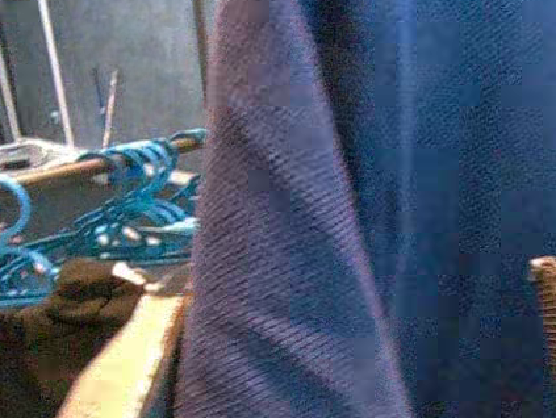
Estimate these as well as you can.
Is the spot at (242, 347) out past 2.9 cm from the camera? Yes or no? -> yes
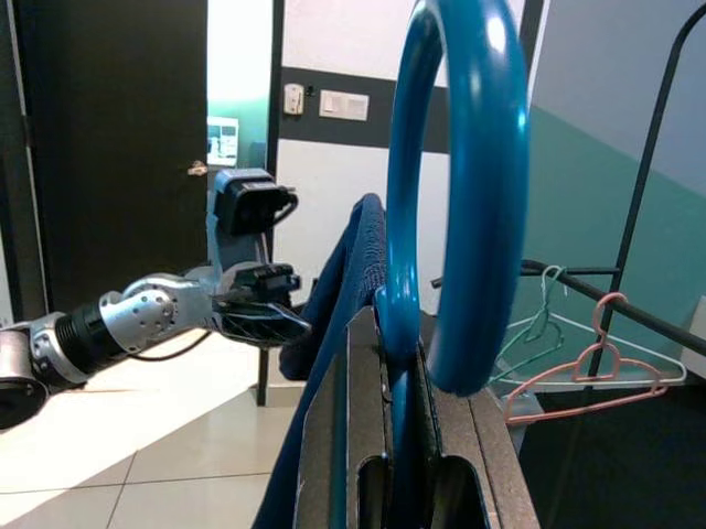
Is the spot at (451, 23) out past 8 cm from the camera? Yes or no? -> no
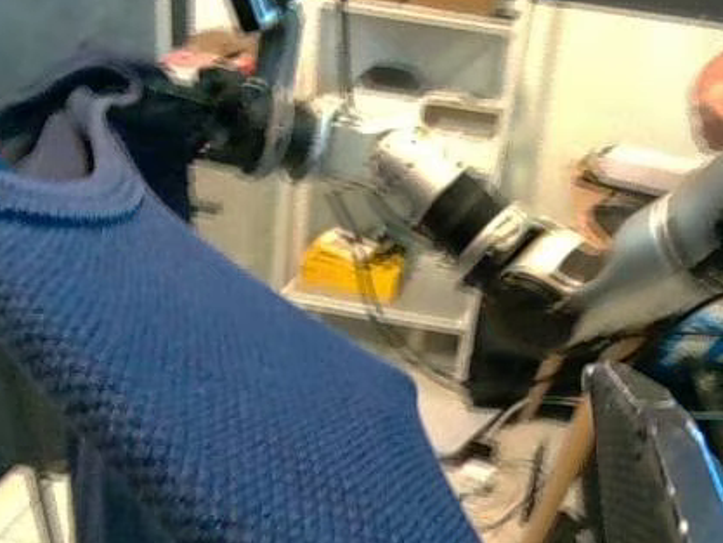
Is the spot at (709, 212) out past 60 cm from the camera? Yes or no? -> no
